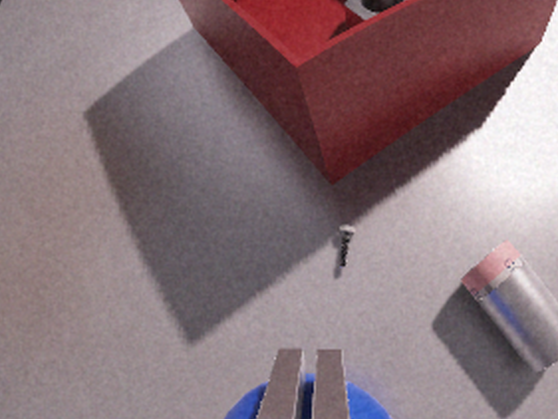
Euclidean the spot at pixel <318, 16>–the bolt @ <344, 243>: 15.2 cm
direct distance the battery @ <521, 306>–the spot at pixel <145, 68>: 26.6 cm
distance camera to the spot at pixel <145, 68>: 25.5 cm
